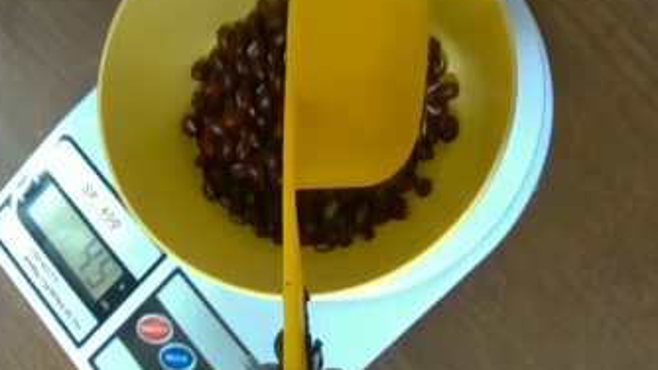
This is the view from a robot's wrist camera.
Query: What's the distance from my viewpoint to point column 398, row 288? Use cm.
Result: 22.1 centimeters
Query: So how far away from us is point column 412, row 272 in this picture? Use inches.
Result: 8.4 inches
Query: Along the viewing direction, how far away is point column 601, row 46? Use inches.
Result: 9.7 inches
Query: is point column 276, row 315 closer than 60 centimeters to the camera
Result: yep
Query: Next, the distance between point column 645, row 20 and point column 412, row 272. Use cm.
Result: 13.3 centimeters
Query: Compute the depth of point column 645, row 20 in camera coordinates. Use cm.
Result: 24.4 centimeters
